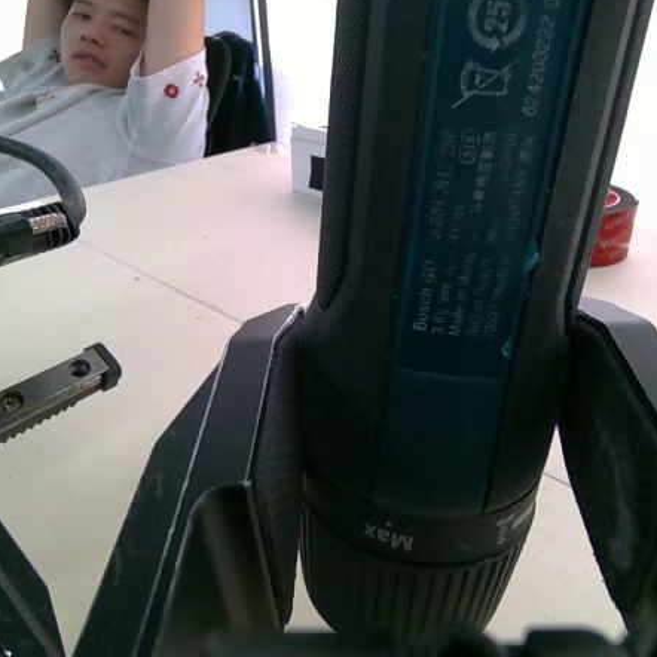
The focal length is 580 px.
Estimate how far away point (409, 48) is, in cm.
6.0
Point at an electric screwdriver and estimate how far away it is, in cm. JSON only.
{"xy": [488, 55], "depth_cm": 5.9}
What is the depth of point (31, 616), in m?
0.124
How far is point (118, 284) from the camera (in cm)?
46.2
